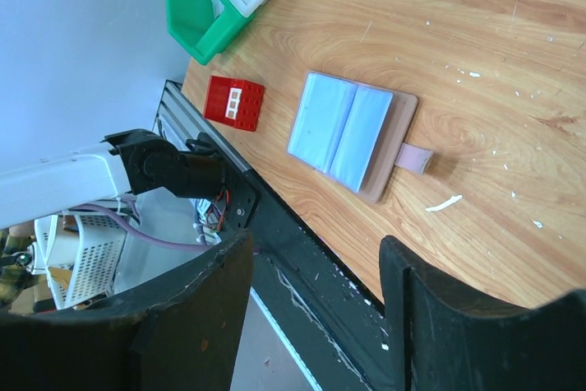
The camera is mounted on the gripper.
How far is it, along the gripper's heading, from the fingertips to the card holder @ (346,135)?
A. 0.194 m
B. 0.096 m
A. 0.194 m
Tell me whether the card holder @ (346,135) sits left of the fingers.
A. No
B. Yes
A. No
